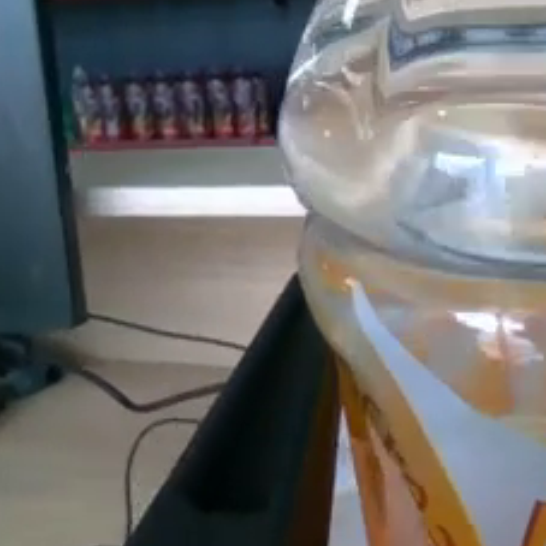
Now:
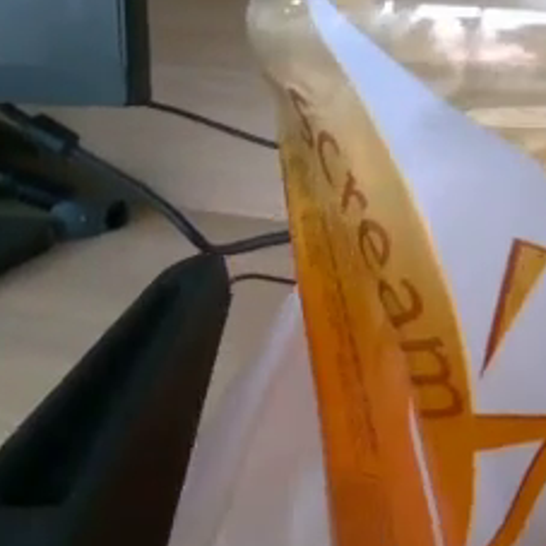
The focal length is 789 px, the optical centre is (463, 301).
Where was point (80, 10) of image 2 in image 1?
[37, 271]
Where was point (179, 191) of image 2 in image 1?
[100, 348]
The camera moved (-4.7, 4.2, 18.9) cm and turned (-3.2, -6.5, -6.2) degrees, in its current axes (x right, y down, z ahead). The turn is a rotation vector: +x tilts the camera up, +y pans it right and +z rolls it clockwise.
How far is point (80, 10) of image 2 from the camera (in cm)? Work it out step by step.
In image 1: (37, 271)
Lens distortion: small
With the camera's turn undone = (37, 271) rotated by (3.2, 6.5, 6.2) degrees = (152, 190)
Parallax in y = 190 - 10 = 180 px
Pixels from centre = 190 - 301 = -111 px
Depth = (focal length · move down - pixels from centre · move ahead) / parallax = (789 · 4.2 - (-111) · 18.9) / 180 = (3313.8 - (-2097.9)) / 180 = 5411.7 / 180 = 30.1 cm
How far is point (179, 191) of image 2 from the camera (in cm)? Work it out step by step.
In image 1: (100, 348)
Lens distortion: small
With the camera's turn undone = (100, 348) rotated by (3.2, 6.5, 6.2) degrees = (203, 270)
Parallax in y = 270 - 191 = 79 px
Pixels from centre = 270 - 301 = -31 px
Depth = (focal length · move down - pixels from centre · move ahead) / parallax = (789 · 4.2 - (-31) · 18.9) / 79 = (3313.8 - (-585.9)) / 79 = 3899.7 / 79 = 49.4 cm
